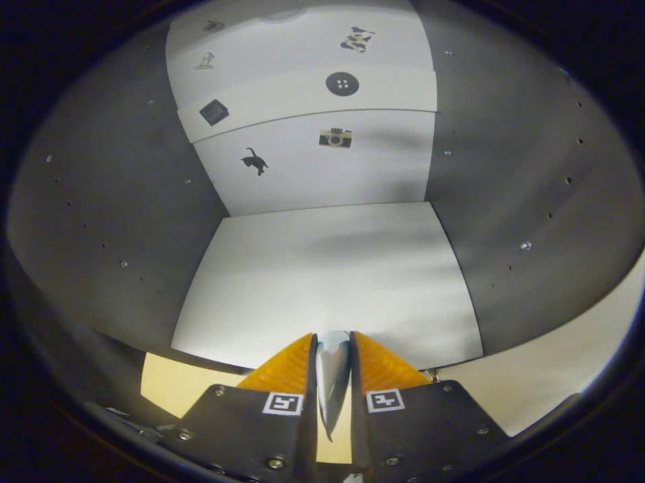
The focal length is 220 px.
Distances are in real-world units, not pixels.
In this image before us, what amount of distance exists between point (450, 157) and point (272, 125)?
9.49 inches

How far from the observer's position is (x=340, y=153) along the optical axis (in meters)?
0.300

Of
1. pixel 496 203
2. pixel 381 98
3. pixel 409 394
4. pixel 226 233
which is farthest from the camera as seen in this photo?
pixel 226 233

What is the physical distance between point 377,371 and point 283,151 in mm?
320

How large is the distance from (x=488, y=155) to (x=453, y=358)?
219 mm

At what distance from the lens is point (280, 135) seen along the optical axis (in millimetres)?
276

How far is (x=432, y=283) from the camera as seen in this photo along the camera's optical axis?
213 mm

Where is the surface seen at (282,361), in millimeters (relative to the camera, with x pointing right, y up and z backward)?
(-23, -76, -103)

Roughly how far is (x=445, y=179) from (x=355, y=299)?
0.704 feet

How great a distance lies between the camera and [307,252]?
27.0cm

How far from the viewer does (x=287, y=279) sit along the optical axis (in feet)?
0.803

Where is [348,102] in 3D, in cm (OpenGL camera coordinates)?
(3.1, 21.0, -23.2)

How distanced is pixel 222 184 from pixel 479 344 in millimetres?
445

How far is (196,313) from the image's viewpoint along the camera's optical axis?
224mm

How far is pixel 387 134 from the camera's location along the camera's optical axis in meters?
0.267

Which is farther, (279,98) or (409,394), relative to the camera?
(279,98)

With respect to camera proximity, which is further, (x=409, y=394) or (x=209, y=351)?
(x=209, y=351)

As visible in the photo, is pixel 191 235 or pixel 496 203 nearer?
pixel 496 203

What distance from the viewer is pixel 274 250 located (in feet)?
0.919

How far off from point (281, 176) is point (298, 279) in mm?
196

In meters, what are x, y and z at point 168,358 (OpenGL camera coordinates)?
(-0.190, -0.158, -0.178)

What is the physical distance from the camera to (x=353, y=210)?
0.321m

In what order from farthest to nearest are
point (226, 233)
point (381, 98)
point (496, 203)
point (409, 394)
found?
1. point (226, 233)
2. point (381, 98)
3. point (496, 203)
4. point (409, 394)
